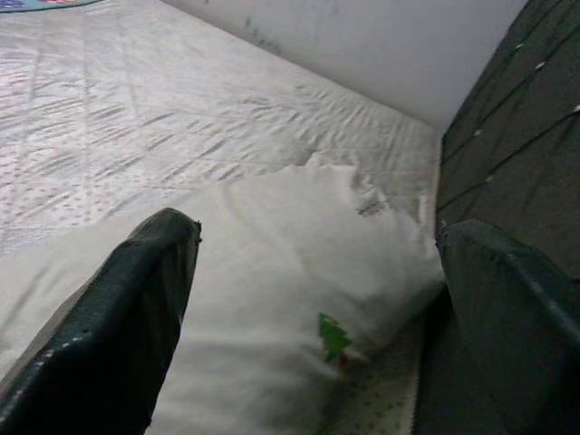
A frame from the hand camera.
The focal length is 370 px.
Work out how far pixel x=214, y=382 is from the camera's viewpoint. Give it in mm. Number only.
Answer: 279
Who's farther from the camera here, pixel x=166, y=255 or pixel x=458, y=145?
Answer: pixel x=458, y=145
Depth check: which is nearer the camera, pixel x=393, y=163 or pixel x=225, y=414?
Answer: pixel x=225, y=414
Report the depth value at pixel x=60, y=152. Give it in mm. Number only.
Answer: 645
